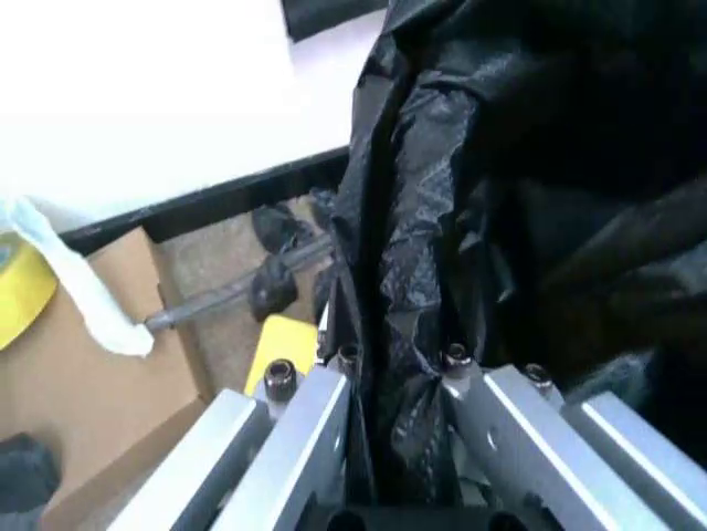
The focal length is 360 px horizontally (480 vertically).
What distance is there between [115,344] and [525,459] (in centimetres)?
38.2

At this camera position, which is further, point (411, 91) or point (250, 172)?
point (250, 172)

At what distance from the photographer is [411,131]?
11.8 cm

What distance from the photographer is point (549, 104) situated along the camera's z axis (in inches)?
5.37

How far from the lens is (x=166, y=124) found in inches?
14.56

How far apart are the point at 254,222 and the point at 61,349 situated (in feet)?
0.79

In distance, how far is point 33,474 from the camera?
0.31 metres

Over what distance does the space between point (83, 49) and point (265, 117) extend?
169 mm

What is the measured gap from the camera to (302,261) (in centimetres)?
47.4

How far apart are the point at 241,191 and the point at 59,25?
22.3cm

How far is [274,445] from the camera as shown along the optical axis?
70mm

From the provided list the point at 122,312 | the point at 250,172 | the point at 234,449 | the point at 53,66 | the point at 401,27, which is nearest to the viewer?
the point at 234,449

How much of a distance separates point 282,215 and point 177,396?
0.743 ft

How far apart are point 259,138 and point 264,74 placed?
71 mm

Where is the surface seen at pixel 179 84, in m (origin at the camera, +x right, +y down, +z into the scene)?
(-0.167, -0.134, 0.345)

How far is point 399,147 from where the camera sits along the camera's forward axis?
0.395 ft

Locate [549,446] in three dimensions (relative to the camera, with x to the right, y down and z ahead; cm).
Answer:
(3.7, 2.5, 6.7)

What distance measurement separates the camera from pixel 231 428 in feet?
0.24

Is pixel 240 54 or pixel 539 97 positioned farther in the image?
pixel 240 54

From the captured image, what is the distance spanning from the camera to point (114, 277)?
406 millimetres

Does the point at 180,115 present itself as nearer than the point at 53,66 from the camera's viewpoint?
No

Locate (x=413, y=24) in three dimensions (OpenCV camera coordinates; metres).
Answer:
(0.021, -0.062, 0.120)

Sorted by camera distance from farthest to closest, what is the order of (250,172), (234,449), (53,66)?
1. (250,172)
2. (53,66)
3. (234,449)
